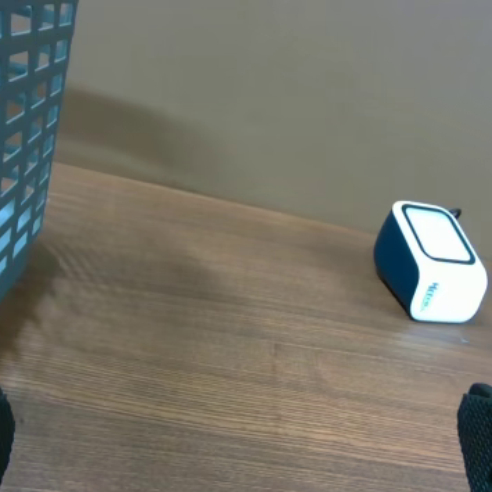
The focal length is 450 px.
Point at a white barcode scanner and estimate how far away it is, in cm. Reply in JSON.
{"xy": [433, 272], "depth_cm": 45.4}
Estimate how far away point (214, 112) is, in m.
0.57
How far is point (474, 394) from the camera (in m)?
0.09
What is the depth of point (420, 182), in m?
0.62
